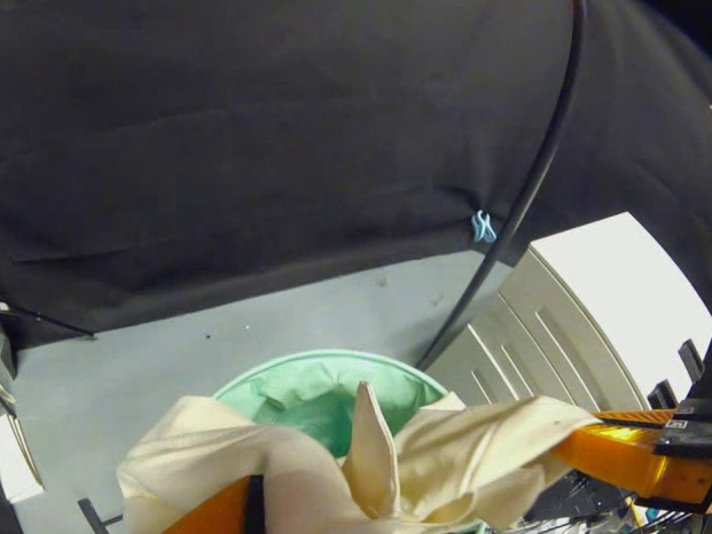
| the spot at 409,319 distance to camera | 115.3 cm. |
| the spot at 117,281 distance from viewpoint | 76.4 cm. |
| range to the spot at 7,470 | 45.2 cm. |
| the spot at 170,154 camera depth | 59.4 cm. |
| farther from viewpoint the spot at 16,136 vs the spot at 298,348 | The spot at 298,348. |
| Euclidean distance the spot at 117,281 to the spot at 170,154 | 41.2 cm. |
